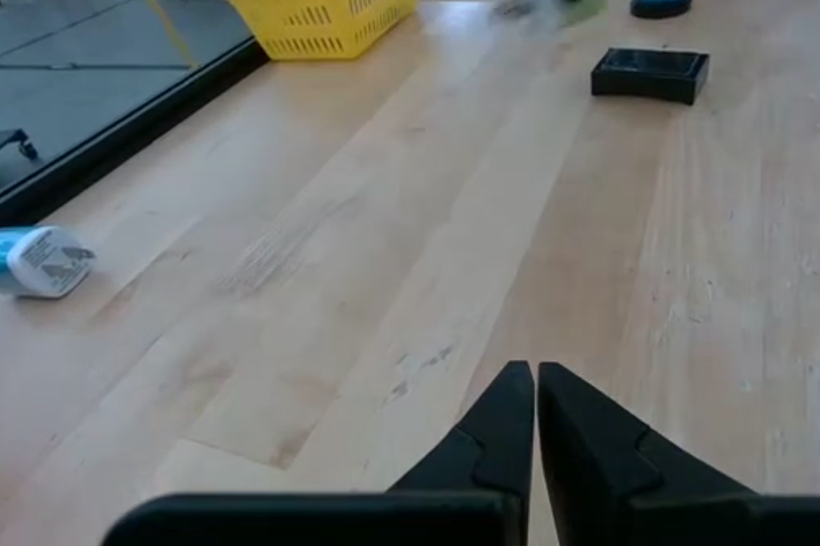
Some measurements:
What's the depth of the black rectangular block in this frame? Reply in plain English.
Answer:
The estimated depth of the black rectangular block from the camera is 11.8 in.
The black rectangular block length? Reply in plain English.
Answer:
The longest measurement of the black rectangular block is around 2.5 in.
